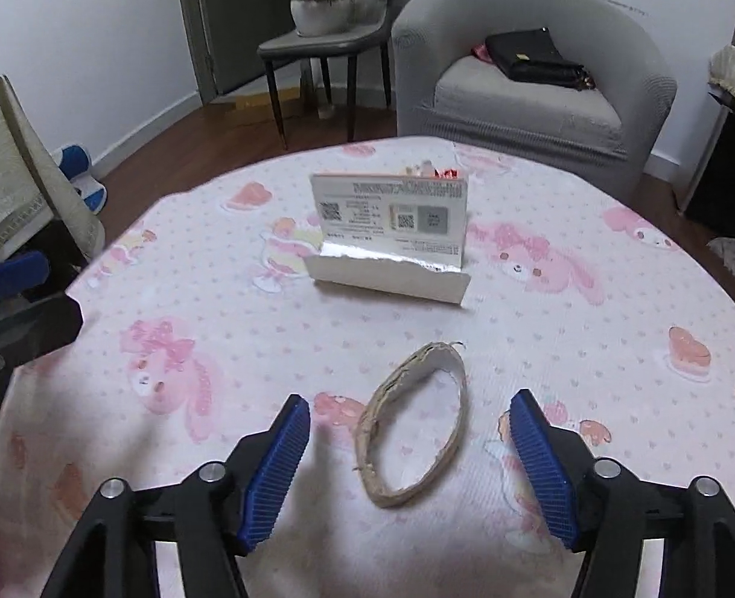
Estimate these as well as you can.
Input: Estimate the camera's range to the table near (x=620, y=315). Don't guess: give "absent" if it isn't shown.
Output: Approximately 15.6 cm
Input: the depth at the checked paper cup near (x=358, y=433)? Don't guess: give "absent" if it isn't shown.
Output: absent
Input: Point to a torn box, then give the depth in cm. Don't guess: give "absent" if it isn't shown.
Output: (x=389, y=243), 18.6 cm
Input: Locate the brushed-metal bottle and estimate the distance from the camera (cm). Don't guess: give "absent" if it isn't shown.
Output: absent
